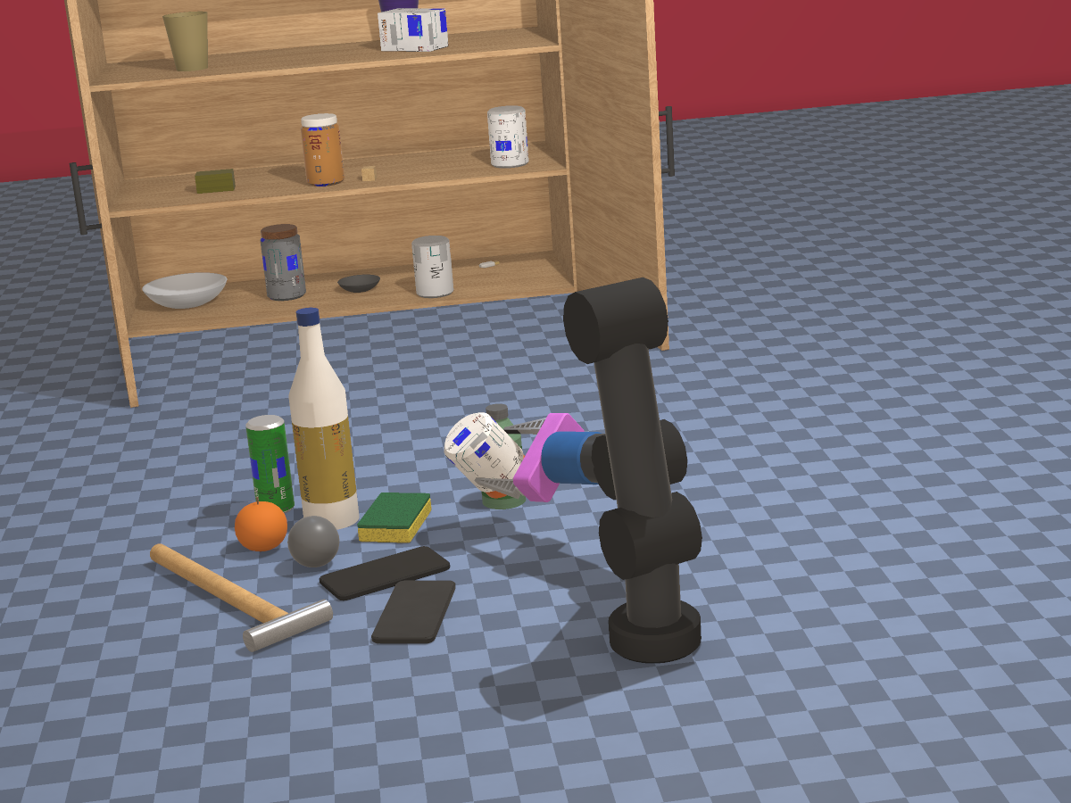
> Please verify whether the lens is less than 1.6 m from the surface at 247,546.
No.
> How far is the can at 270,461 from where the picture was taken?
That's 2.37 m.
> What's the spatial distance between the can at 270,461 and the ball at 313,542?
Approximately 0.22 m.
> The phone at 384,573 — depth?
2.17 m or so.
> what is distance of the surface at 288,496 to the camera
About 2.40 m.
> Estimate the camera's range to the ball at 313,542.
Approximately 2.19 m.
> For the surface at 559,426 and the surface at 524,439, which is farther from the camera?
The farther one is the surface at 524,439.
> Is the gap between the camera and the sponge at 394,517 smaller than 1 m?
No.
